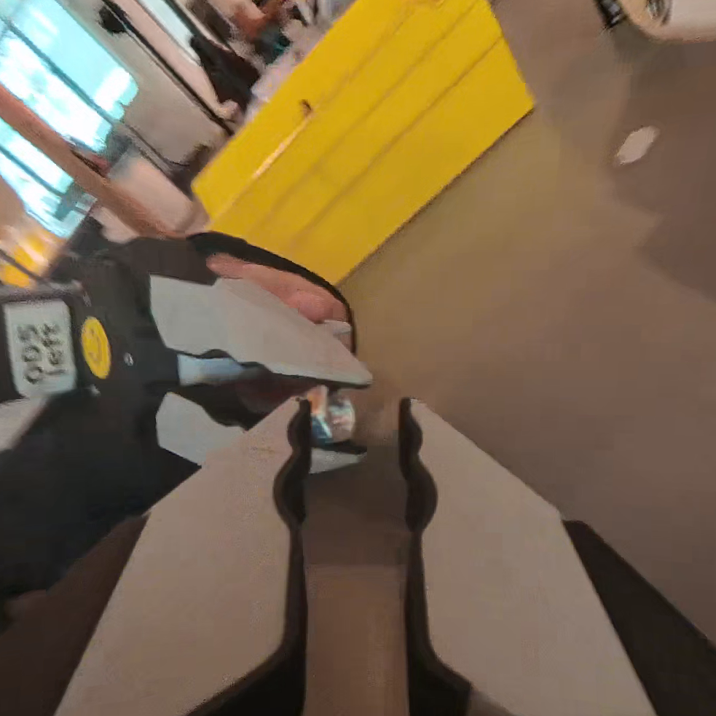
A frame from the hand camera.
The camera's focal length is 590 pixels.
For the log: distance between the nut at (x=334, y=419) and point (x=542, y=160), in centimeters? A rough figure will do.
28

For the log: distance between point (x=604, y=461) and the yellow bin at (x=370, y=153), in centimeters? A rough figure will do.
29

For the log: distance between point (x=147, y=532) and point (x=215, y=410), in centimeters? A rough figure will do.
12

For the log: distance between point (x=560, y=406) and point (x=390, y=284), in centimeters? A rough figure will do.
20

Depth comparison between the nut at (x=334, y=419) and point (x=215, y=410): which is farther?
point (x=215, y=410)

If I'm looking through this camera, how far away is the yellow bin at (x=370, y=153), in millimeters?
432

